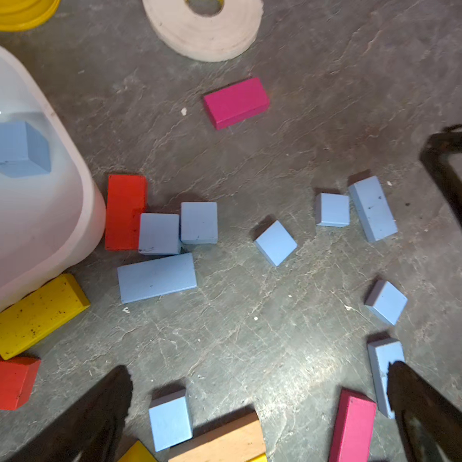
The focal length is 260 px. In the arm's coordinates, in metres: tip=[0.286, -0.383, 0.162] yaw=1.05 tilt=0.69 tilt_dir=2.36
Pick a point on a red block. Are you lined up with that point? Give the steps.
Red block: pixel (124, 212)
Going straight down, the gripper lands at: (226, 321)
Gap right in the image ≈ -0.089 m
Gap up in the image ≈ 0.086 m
Image right, in the arm's axes = (cos(yaw), sin(yaw)) = (cos(1.05), sin(1.05)) = (0.498, 0.867)
Image up, in the arm's axes = (-sin(yaw), cos(yaw)) = (-0.867, 0.498)
Move = gap right × image right + gap up × image up = -0.089 × (0.498, 0.867) + 0.086 × (-0.867, 0.498) = (-0.119, -0.034) m
Target = tip + move = (0.286, -0.383) + (-0.119, -0.034) = (0.167, -0.417) m
Length of the move = √((-0.119)² + (-0.034)²) = 0.124 m
Lined up (within 0.02 m)? 0.124 ≥ 0.02, so no
